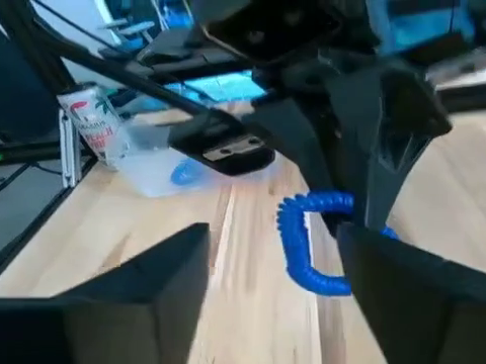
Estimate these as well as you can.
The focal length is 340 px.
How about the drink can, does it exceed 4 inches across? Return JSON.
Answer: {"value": false}
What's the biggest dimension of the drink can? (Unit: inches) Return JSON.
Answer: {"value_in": 3.9}
